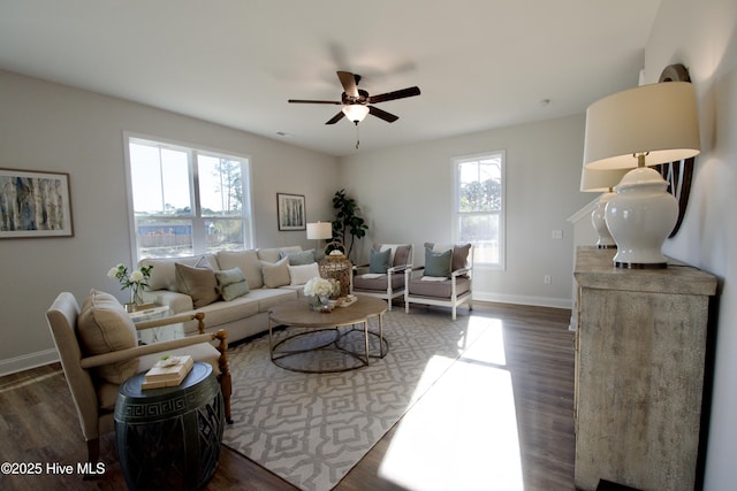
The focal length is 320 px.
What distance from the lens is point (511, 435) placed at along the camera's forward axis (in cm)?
189

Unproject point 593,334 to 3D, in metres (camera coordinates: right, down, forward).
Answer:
(0.93, 0.37, 1.31)

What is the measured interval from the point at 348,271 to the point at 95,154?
3095mm

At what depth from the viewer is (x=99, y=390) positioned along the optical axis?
1658mm

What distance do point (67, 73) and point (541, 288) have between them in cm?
613

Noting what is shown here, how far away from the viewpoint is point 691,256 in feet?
4.75

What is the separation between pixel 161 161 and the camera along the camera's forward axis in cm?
397

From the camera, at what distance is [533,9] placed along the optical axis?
2.18 m

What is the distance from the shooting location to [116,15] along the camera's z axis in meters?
2.16

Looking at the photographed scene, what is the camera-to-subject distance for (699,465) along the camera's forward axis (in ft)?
3.95

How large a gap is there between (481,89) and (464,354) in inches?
111

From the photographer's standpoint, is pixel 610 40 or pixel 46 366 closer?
pixel 610 40

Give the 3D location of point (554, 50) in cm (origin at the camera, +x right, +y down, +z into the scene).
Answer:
(158, -167, 270)

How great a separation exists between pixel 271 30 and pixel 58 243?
116 inches

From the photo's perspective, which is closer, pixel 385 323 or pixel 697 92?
pixel 697 92

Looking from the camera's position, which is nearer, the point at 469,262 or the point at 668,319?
the point at 668,319

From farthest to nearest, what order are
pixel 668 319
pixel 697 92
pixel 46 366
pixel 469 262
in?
pixel 469 262, pixel 46 366, pixel 697 92, pixel 668 319

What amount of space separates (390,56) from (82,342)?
293 centimetres

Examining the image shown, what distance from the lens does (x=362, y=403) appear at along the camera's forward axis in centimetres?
227

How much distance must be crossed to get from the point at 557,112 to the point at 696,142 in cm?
367

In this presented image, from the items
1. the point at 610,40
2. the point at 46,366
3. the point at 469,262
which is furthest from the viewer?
the point at 469,262

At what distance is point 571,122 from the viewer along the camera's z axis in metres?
4.44

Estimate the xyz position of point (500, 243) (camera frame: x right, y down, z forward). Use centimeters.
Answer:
(211, -4, 509)
